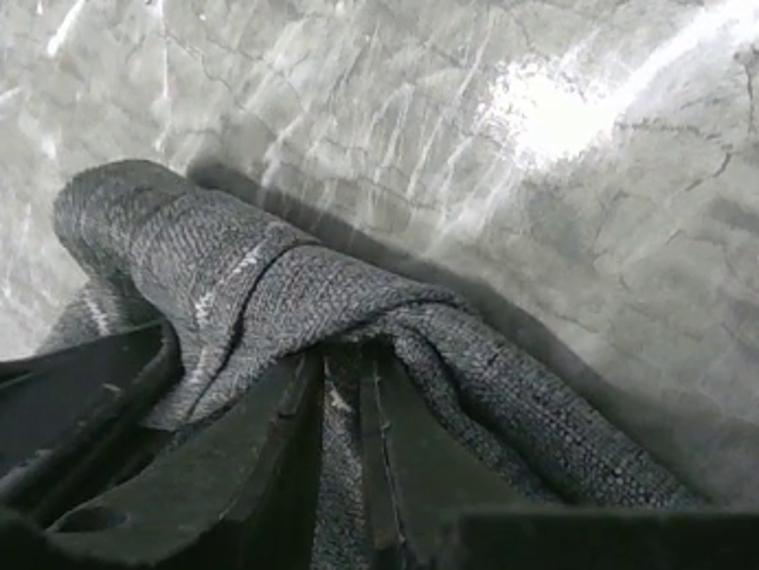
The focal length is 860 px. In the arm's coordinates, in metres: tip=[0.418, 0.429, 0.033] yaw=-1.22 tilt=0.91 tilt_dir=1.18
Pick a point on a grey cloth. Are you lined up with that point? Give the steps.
Grey cloth: at (248, 292)
Where the gripper would land if it went straight down: (339, 367)
Offset right in the image ≈ -0.010 m
Offset up in the image ≈ 0.014 m
Image right, in the arm's axes = (cos(yaw), sin(yaw)) = (cos(-1.22), sin(-1.22)) = (0.344, -0.939)
Image up, in the arm's axes = (-sin(yaw), cos(yaw)) = (0.939, 0.344)
Move = offset right × image right + offset up × image up = -0.010 × (0.344, -0.939) + 0.014 × (0.939, 0.344) = (0.010, 0.014) m
New position = tip + move = (0.418, 0.429) + (0.010, 0.014) = (0.428, 0.443) m
Distance to move = √(0.010² + 0.014²) = 0.017 m
Lined up (within 0.02 m)? 0.017 < 0.02, so yes
